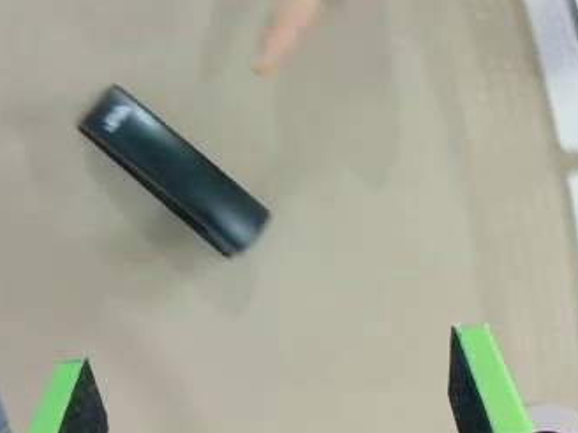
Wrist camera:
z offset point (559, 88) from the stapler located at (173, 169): 126 millimeters
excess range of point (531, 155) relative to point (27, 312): 113 millimeters
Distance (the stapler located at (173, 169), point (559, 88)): 303 millimeters
